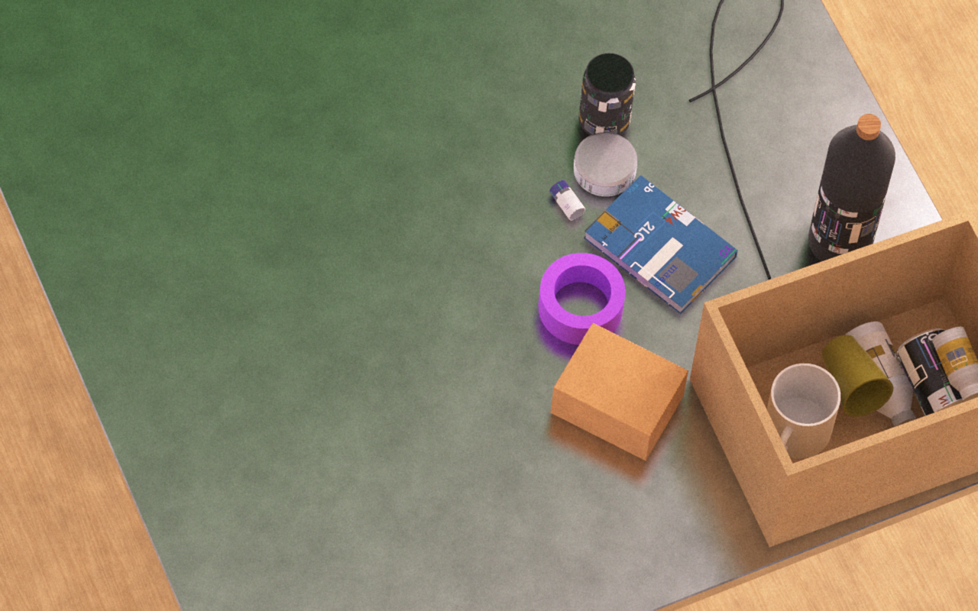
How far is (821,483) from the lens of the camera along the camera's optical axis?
4836 mm

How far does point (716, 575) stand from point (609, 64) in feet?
2.34

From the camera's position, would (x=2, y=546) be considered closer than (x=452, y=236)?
No

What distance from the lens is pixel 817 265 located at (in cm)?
490.4

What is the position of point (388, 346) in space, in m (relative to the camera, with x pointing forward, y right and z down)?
(5.075, -0.133, 0.054)

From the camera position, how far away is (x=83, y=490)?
19.590ft

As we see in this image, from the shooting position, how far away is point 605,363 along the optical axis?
4989mm

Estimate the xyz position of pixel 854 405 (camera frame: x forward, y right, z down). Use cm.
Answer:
(500.0, 47.7, 13.0)

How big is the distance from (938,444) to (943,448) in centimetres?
2.5

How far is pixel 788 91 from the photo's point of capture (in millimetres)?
5278

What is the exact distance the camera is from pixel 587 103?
516.3 centimetres

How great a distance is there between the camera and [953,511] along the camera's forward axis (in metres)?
6.01

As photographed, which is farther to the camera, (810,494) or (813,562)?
(813,562)

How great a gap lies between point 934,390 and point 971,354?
71 millimetres

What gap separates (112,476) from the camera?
5.98 metres

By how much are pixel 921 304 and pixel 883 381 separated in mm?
180

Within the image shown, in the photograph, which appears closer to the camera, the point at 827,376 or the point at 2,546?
the point at 827,376
